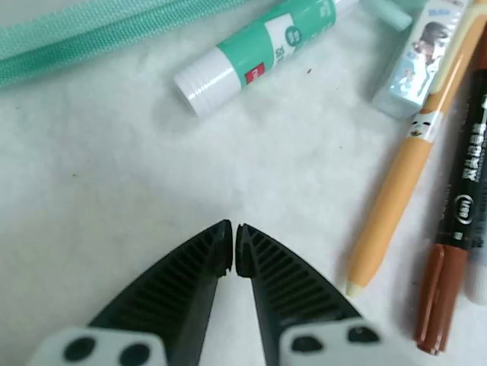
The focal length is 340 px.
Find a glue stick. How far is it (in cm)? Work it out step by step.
Pixel: (258, 49)
Edge pixels: (244, 27), (272, 67)
Apparent span = sqrt((272 - 244)^2 + (67 - 27)^2) = 49 px
Physical span: about 2.0 cm
Depth = focal length * physical span / apparent span = 340 * 2.0 / 49 = 13.9 cm
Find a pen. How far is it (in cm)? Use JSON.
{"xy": [411, 160], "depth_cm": 15.3}
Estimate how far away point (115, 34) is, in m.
0.15
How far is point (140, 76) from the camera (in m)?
0.16
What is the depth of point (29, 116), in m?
0.15
